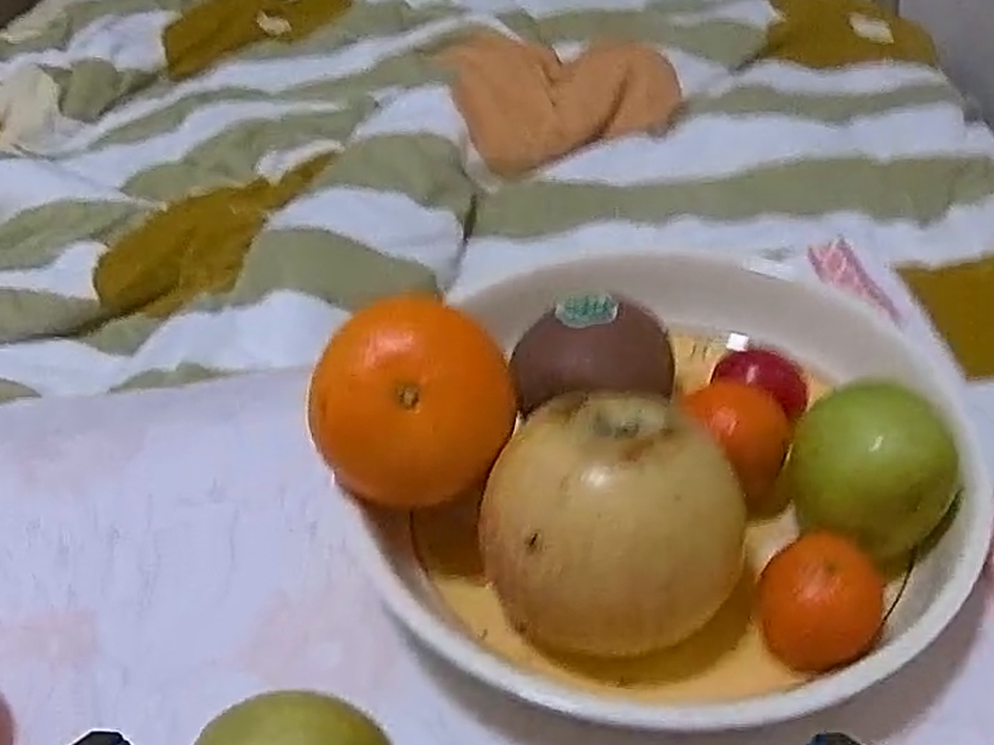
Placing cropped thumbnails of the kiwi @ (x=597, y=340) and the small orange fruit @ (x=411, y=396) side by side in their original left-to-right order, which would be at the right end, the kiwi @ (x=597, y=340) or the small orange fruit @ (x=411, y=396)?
the kiwi
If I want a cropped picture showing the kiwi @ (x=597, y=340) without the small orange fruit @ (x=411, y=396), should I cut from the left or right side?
left
